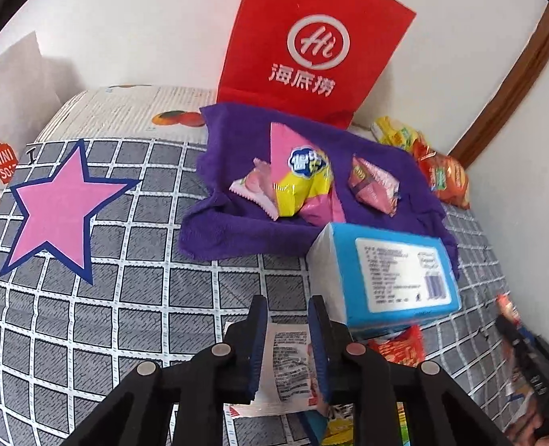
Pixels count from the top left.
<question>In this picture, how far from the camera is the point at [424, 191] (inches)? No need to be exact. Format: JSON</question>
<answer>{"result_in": 14}</answer>
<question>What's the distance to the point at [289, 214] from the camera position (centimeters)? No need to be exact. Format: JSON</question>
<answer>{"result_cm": 23}</answer>
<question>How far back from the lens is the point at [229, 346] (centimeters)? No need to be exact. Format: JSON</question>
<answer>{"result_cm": 7}</answer>
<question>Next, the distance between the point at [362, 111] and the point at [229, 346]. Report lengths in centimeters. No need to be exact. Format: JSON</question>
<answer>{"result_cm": 55}</answer>
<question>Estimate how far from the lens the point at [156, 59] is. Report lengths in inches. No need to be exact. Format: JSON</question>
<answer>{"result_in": 13}</answer>
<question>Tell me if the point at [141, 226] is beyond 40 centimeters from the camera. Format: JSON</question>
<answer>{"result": false}</answer>
